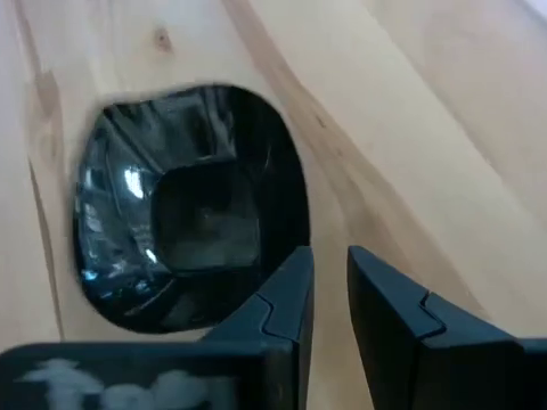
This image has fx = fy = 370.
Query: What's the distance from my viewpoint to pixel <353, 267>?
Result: 97 millimeters
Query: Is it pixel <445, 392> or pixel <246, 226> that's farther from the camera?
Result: Pixel <246, 226>
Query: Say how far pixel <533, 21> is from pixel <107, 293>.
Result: 201 millimeters
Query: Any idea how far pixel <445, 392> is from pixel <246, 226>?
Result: 98 millimeters
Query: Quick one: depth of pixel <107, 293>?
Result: 146 millimeters
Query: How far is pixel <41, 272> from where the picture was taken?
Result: 165 millimeters
